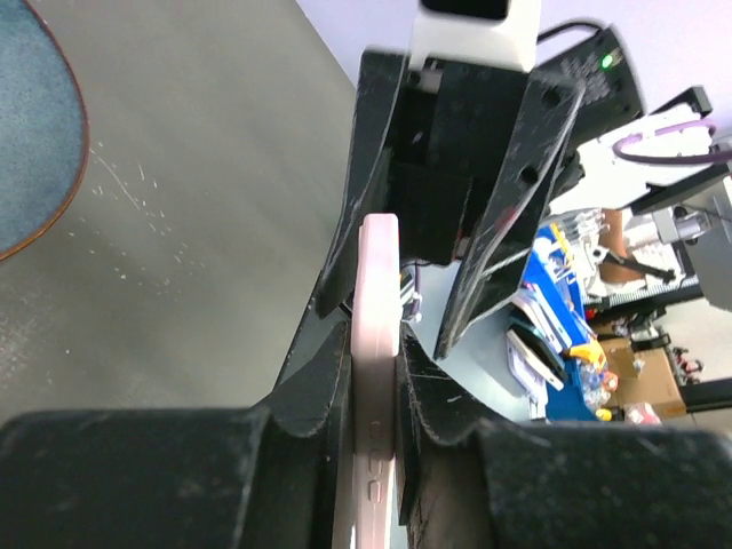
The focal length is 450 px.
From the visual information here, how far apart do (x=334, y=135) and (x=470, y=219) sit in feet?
1.19

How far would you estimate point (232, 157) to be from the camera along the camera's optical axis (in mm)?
382

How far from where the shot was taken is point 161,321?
282mm

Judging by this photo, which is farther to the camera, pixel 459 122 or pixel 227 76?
pixel 227 76

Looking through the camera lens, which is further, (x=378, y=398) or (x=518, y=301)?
(x=518, y=301)

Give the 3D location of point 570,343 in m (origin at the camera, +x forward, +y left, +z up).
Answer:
(0.841, -0.375, -0.129)

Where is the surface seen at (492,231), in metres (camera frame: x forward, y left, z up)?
(0.175, -0.047, 0.017)

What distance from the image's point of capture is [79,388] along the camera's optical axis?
0.761 ft

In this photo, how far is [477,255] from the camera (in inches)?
6.76

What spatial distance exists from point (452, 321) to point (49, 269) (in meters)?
0.22

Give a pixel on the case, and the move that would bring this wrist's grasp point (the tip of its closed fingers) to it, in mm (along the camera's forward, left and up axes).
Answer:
(376,285), offset (-35, 0, 17)

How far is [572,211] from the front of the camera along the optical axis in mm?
476

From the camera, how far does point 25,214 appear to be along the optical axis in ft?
0.70

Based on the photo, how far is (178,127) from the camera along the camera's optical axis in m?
0.34

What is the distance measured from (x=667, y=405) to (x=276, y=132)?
427.7 centimetres

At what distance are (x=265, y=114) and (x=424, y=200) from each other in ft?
0.92

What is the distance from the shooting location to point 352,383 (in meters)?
0.11

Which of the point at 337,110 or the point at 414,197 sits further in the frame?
the point at 337,110
